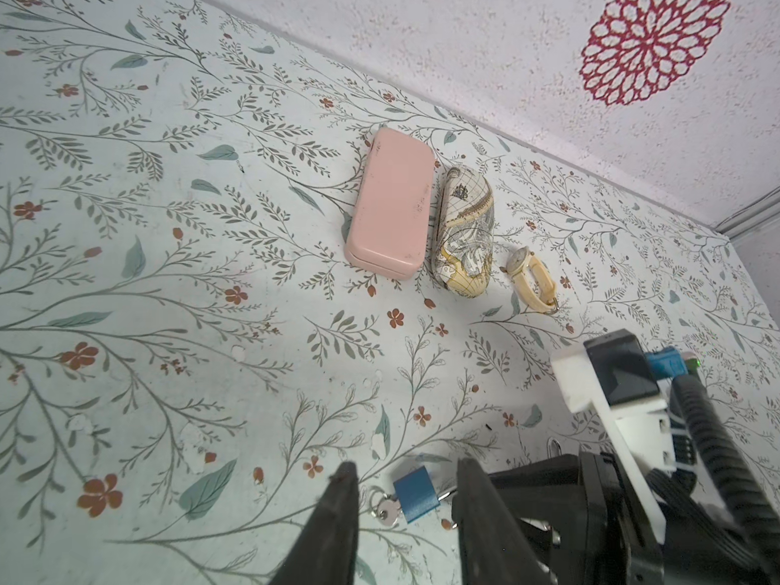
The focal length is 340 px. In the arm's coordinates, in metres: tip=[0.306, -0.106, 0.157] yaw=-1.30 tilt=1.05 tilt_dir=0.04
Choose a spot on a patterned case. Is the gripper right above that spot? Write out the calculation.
Patterned case: at (465, 222)
Spot straight below the gripper: (316, 494)
Offset right in the image: about 0.108 m
Offset up in the image: about 0.217 m
Image right, in the arm's axes = (cos(yaw), sin(yaw)) = (cos(-1.30), sin(-1.30)) = (0.267, -0.964)
Image up, in the arm's axes = (-sin(yaw), cos(yaw)) = (0.964, 0.267)
Move = offset right * image right + offset up * image up = 0.108 * (0.267, -0.964) + 0.217 * (0.964, 0.267) = (0.238, -0.046) m
New position = tip + move = (0.306, -0.106) + (0.238, -0.046) = (0.544, -0.152) m
Length of the move = sqrt(0.238^2 + (-0.046)^2) = 0.242 m
Lined up (within 0.02 m)? 0.242 >= 0.02, so no
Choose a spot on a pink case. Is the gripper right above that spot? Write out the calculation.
Pink case: at (392, 212)
Spot straight below the gripper: (316, 494)
Offset right in the image: about 0.033 m
Offset up in the image: about 0.210 m
Image right, in the arm's axes = (cos(yaw), sin(yaw)) = (cos(-1.30), sin(-1.30)) = (0.267, -0.964)
Image up, in the arm's axes = (-sin(yaw), cos(yaw)) = (0.964, 0.267)
Move = offset right * image right + offset up * image up = 0.033 * (0.267, -0.964) + 0.210 * (0.964, 0.267) = (0.211, 0.024) m
New position = tip + move = (0.306, -0.106) + (0.211, 0.024) = (0.517, -0.082) m
Length of the move = sqrt(0.211^2 + 0.024^2) = 0.212 m
Lined up (within 0.02 m)? 0.212 >= 0.02, so no
